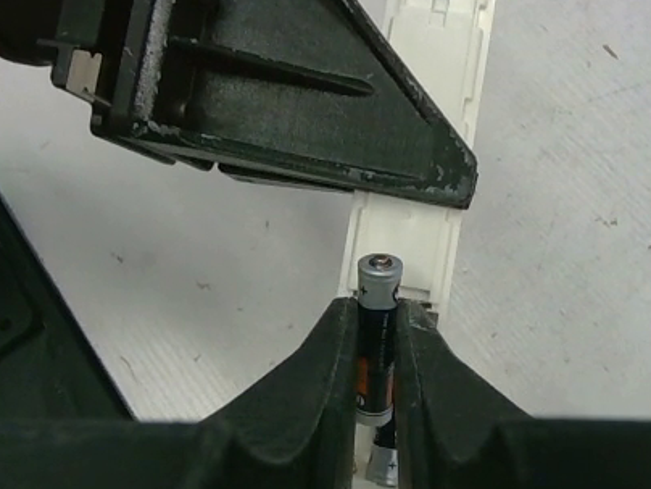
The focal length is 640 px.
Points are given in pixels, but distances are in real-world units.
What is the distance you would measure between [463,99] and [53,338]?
0.915 feet

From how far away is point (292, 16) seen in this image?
158 millimetres

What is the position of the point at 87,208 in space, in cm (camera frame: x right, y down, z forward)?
(-13.5, -2.0, 37.8)

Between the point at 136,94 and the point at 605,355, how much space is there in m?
0.267

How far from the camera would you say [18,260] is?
0.370 m

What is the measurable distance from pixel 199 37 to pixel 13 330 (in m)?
0.254

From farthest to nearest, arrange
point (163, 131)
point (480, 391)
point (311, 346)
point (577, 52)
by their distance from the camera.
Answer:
point (577, 52) → point (163, 131) → point (311, 346) → point (480, 391)

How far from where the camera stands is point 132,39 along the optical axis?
0.148 metres

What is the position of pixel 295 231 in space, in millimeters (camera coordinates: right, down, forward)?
(-16, -7, 359)

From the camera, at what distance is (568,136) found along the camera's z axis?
1.174 ft

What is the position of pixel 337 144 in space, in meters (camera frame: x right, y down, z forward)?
(0.003, -0.025, 0.157)

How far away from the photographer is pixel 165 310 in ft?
1.157

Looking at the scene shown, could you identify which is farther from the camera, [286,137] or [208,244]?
[208,244]

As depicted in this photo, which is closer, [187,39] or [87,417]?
[187,39]

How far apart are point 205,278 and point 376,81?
0.728ft

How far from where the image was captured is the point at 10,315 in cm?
35.5

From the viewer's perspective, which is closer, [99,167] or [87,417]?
[87,417]

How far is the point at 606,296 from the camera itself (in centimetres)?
32.5

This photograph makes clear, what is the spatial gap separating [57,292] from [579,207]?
29.5cm

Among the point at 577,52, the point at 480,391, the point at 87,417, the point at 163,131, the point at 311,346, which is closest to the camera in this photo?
the point at 480,391

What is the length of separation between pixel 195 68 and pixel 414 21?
57 mm

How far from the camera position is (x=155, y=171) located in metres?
0.382

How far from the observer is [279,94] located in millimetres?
159
